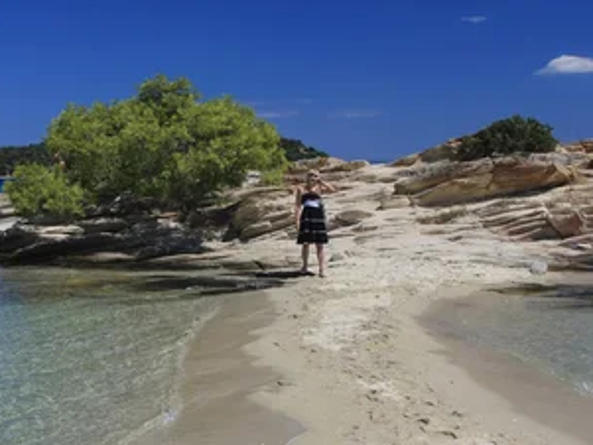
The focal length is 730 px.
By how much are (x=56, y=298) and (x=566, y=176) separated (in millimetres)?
17498

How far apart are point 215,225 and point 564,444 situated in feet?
74.0

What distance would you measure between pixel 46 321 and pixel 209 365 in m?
5.40

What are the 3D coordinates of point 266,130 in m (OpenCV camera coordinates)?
(-1.15, -3.46, 27.80)

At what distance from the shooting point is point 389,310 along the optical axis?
13.7m

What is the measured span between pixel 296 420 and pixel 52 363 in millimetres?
4796

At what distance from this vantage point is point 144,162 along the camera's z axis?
998 inches

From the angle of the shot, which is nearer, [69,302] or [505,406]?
[505,406]

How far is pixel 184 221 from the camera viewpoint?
2909 cm

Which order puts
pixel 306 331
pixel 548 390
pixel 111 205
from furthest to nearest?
pixel 111 205
pixel 306 331
pixel 548 390

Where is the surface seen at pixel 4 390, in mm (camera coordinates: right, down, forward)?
(-3789, 2189, 9179)

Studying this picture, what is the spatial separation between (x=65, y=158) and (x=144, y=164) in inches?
232

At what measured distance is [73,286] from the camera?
63.8ft

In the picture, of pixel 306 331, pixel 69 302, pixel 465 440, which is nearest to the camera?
pixel 465 440

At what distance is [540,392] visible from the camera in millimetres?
8565

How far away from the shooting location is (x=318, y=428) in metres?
7.27

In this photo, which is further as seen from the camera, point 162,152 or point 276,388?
point 162,152

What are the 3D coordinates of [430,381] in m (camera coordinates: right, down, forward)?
(1.62, 1.94, 8.96)

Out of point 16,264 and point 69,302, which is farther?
point 16,264

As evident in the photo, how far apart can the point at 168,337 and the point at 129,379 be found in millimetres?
2579

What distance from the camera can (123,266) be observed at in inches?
926

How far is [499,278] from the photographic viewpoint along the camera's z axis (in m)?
17.7

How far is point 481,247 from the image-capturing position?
21200 mm
